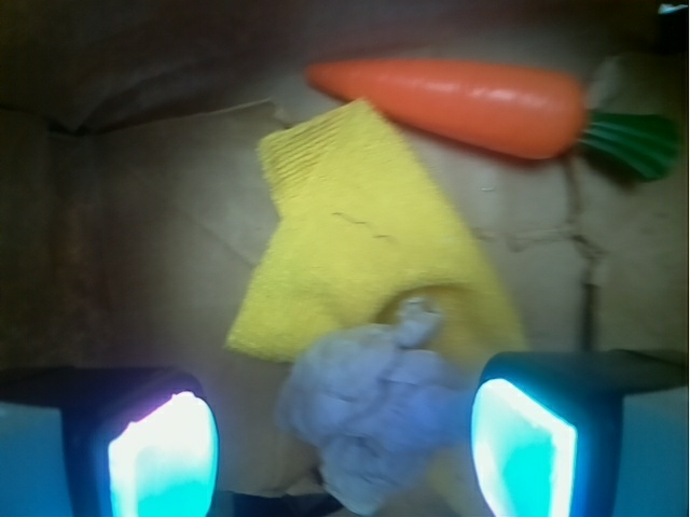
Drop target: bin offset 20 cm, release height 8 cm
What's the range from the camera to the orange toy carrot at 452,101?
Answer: 11.4cm
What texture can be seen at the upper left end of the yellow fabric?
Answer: Ribbed lines
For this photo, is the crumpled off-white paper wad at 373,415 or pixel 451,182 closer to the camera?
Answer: The crumpled off-white paper wad at 373,415
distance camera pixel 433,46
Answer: 12.9cm
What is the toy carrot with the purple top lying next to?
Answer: The carrot's top is green, not purple, and it lies next to a yellow cloth.
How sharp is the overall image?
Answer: Soft and slightly blurry
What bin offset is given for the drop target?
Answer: The bin offset is 20 cm.
